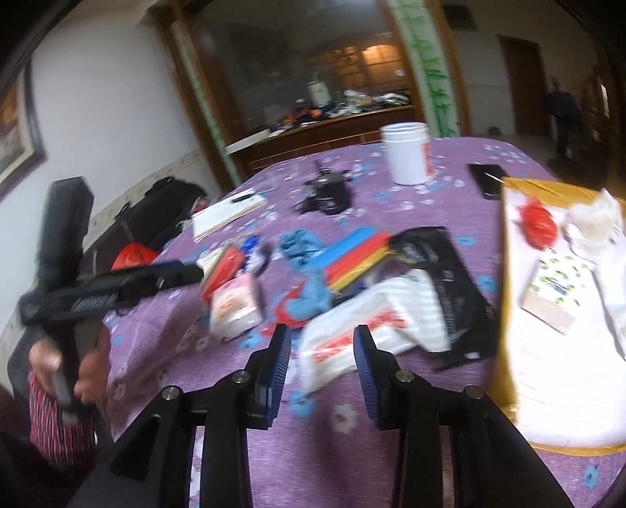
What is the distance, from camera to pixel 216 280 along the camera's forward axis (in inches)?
11.32

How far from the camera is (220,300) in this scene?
0.250m

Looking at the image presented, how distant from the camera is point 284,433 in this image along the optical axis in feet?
0.466

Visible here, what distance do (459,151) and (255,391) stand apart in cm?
65.5

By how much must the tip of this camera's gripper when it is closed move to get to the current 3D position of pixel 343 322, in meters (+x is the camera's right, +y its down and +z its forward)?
(0.015, 0.000, 0.032)

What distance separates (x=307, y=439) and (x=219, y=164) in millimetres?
1938

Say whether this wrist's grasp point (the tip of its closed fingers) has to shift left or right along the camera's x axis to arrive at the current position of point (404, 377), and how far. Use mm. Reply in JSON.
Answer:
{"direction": "right", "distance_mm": 29}

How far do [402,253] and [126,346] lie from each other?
1.302 feet

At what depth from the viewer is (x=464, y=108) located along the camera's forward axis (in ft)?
2.857

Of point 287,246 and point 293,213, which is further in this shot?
point 293,213

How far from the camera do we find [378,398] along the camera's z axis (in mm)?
69

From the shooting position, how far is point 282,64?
1.096 metres

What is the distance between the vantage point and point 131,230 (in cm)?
107.1

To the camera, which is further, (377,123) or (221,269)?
(377,123)

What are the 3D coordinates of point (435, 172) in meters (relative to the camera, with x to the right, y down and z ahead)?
(0.233, -0.194, 0.413)

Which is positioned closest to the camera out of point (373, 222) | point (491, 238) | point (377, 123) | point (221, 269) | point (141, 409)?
point (141, 409)

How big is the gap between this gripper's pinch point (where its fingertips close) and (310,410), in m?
0.070

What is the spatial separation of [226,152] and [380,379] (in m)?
1.917

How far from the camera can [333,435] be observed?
132mm

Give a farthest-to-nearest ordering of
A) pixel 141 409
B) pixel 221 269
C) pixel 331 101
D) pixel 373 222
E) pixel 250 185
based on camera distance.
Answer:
1. pixel 331 101
2. pixel 250 185
3. pixel 373 222
4. pixel 221 269
5. pixel 141 409

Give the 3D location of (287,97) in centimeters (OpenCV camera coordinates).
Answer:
(-20.6, -111.5, 126.5)

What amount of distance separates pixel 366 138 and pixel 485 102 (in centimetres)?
384.7

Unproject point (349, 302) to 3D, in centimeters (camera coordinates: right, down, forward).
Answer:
(2.1, 2.3, 16.4)

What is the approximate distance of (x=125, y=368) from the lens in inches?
9.09

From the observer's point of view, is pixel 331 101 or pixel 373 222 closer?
pixel 373 222

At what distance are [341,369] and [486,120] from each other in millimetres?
4919

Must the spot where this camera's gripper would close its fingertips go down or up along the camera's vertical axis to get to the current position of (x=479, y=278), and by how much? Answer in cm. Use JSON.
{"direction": "up", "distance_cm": 2.7}
